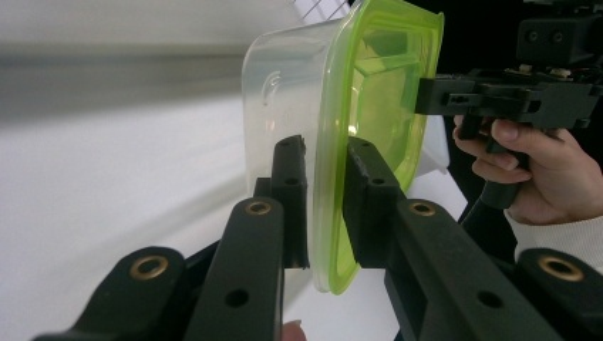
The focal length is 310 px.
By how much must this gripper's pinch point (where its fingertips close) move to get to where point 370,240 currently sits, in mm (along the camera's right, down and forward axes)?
(15, 24, -21)

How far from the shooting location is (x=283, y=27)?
0.357m

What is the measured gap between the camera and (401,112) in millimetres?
201

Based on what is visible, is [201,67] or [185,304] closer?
[185,304]

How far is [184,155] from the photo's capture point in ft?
0.732

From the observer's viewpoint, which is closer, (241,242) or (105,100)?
(241,242)

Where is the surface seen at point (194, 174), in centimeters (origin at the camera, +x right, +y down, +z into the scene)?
(-7.7, 0.2, 22.2)

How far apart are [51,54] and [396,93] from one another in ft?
0.696

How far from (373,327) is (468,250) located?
0.817 feet

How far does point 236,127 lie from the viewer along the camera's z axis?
26.7 centimetres

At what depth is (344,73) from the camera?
0.096 m

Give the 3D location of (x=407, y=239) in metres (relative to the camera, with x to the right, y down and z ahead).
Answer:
(0.024, 0.015, 0.069)

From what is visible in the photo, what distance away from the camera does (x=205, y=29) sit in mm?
272

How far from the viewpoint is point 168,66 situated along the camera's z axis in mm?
246

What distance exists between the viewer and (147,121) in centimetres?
21.5

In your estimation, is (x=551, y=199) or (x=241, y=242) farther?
(x=551, y=199)

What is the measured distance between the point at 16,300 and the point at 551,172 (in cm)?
33.2

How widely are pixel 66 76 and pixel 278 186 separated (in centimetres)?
19.1

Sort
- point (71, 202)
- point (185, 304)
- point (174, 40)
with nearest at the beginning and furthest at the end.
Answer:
1. point (185, 304)
2. point (71, 202)
3. point (174, 40)

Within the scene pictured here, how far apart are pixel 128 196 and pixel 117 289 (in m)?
0.153

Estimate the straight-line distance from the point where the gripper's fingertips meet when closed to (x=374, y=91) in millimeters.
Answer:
94

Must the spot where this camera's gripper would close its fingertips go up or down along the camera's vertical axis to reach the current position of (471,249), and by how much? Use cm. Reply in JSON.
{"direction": "down", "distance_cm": 2.1}

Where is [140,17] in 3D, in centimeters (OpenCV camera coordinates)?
(-12.2, -11.5, 23.0)

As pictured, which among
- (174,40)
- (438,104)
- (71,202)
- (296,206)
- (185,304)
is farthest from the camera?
(174,40)

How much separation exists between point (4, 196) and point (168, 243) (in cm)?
8.2

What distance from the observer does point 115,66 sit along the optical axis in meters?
0.216

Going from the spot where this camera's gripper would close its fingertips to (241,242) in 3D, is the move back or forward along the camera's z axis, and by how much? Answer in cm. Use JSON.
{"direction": "back", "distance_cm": 4.5}
